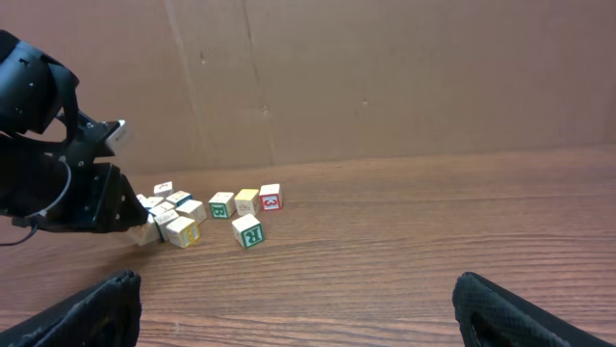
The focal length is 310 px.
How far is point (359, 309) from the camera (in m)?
0.30
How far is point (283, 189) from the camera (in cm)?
55.1
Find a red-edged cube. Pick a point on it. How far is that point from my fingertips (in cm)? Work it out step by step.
Where the fingertips would meet: pixel (304, 287), depth ≈ 9.5 cm
Red-edged cube: pixel (270, 193), depth ≈ 48.3 cm
Ahead = object depth - fingertip depth = 48.3 - 9.5 = 38.8 cm
Right of the fingertips ≈ -5.3 cm
Down from the fingertips ≈ -0.2 cm
Distance = sqrt(ahead^2 + right^2 + down^2) = sqrt(38.8^2 + (-5.3)^2 + (-0.2)^2) = 39.2 cm
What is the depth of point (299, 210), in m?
0.48
